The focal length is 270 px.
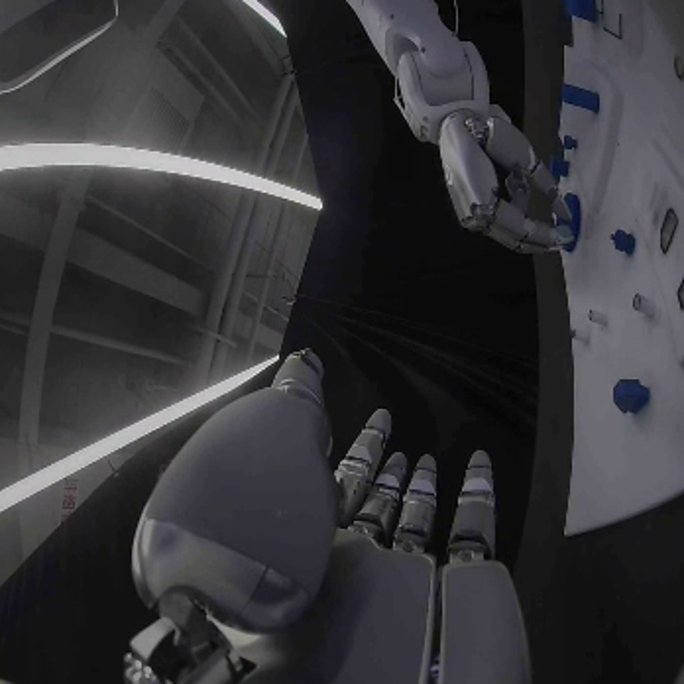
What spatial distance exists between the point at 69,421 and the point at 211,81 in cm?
292.3

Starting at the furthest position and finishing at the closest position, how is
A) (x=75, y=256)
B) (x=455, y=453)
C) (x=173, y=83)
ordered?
1. (x=173, y=83)
2. (x=75, y=256)
3. (x=455, y=453)

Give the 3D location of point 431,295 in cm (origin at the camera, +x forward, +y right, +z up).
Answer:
(122.9, 41.5, 17.2)

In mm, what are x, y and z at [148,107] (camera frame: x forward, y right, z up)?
(1545, -1497, 1618)

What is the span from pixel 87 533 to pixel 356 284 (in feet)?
4.820

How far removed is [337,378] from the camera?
3.675 ft

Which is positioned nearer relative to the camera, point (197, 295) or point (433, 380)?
point (433, 380)

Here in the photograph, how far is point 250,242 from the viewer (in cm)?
251.8

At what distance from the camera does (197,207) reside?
89.81 inches

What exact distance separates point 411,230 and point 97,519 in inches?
65.95

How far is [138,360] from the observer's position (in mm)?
1978

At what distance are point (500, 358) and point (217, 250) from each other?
2.627 metres

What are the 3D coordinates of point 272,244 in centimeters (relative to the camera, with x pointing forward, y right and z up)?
(310.1, -81.1, 94.4)

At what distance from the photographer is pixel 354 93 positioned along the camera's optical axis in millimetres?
1194

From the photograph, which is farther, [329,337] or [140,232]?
[140,232]

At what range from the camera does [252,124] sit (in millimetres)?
2678

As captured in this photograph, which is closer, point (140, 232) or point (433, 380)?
point (433, 380)

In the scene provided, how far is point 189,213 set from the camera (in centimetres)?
221.2

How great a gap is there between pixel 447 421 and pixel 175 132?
104.88 inches

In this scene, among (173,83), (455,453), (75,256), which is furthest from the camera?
(173,83)

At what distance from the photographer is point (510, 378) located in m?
0.916

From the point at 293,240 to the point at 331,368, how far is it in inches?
102.28

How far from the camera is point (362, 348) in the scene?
46.57 inches
